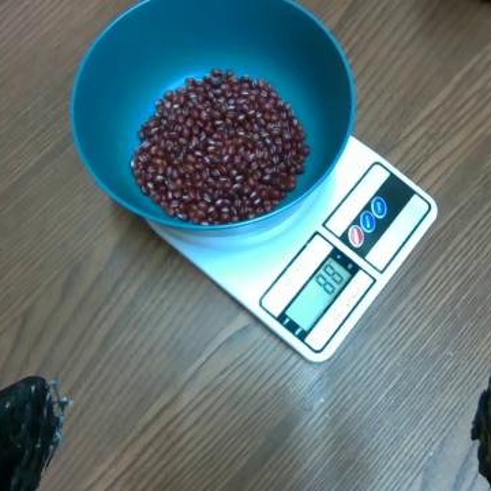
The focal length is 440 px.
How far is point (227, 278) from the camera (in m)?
0.309
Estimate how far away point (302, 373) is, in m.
0.311
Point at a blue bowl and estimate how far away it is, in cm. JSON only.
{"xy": [177, 38], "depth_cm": 30.5}
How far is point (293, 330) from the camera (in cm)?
30.3
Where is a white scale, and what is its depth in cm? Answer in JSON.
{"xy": [304, 265], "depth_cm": 31.2}
